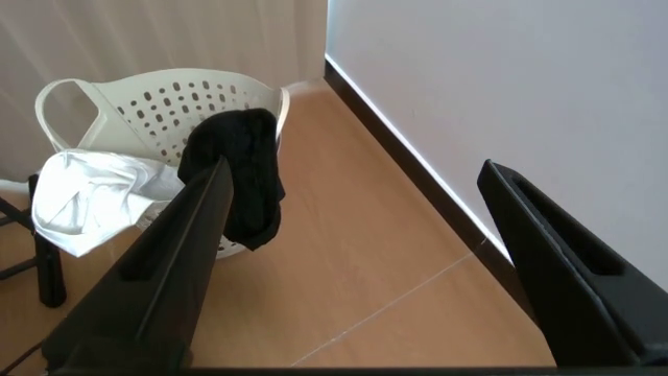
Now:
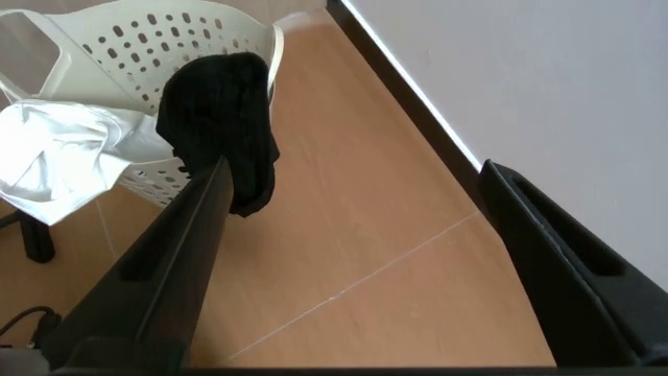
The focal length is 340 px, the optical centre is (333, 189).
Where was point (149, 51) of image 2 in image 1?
[171, 113]
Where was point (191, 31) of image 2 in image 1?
[209, 96]
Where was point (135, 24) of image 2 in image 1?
[162, 90]
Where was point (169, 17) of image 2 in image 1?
[191, 84]
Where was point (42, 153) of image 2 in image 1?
[77, 193]
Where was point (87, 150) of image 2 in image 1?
[116, 191]
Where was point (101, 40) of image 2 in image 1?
[133, 103]
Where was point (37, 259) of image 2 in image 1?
[48, 304]
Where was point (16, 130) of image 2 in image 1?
[58, 173]
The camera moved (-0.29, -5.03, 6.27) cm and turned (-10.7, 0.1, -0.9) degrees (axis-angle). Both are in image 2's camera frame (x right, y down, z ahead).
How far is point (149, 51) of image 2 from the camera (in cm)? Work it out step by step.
Same point in image 1: (171, 113)
Lens distortion: small
Without the rotation = (171, 113) rotated by (10.7, -0.1, 0.9) degrees = (162, 40)
Shift in x = 162 - 149 = 13 px
Pixels from centre = 162 - 333 = -171 px
Depth = (focal length · move right - pixels from centre · move ahead) / shift = (340 · (-0.29) - (-171) · 6.27) / 13 = (-98.6 - (-1072.17)) / 13 = 973.57 / 13 = 74.9 cm
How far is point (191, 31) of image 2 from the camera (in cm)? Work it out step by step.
Same point in image 1: (209, 96)
Lens distortion: small
Without the rotation = (209, 96) rotated by (10.7, -0.1, 0.9) degrees = (201, 21)
Shift in x = 201 - 191 = 10 px
Pixels from centre = 201 - 333 = -132 px
Depth = (focal length · move right - pixels from centre · move ahead) / shift = (340 · (-0.29) - (-132) · 6.27) / 10 = (-98.6 - (-827.64)) / 10 = 729.04 / 10 = 72.9 cm
